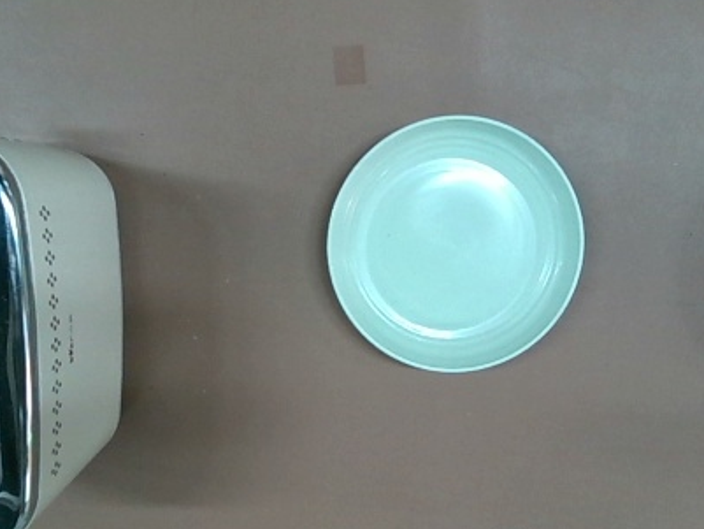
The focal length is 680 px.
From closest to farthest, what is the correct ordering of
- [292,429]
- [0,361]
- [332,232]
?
[0,361], [332,232], [292,429]

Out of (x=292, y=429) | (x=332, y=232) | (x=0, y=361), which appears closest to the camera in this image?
(x=0, y=361)

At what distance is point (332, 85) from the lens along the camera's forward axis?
541 millimetres

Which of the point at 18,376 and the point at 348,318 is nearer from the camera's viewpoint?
the point at 18,376

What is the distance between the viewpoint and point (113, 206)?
52.0 centimetres

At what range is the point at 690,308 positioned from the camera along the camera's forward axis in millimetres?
564

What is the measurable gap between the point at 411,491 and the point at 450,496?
3.3 centimetres

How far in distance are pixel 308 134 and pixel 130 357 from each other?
0.233 m

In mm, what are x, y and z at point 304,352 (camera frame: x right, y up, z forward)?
(-39, -73, 559)

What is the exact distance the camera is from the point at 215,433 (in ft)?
1.849

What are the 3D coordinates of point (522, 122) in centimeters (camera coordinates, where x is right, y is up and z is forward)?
(13.5, 11.2, 54.7)

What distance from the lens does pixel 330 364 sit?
1.839 ft

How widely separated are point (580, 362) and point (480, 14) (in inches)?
11.47

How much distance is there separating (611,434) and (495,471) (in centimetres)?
10.3

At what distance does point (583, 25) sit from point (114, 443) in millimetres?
509

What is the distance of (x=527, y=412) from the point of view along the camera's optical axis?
0.568m

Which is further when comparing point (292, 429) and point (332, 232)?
point (292, 429)

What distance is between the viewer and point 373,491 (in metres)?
0.571

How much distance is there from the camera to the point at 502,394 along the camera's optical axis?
0.567 m

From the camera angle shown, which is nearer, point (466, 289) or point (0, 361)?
point (0, 361)

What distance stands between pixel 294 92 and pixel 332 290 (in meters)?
0.160

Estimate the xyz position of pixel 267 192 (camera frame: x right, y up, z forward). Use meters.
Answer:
(-0.068, 0.057, 0.547)

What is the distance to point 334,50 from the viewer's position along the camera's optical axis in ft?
1.766
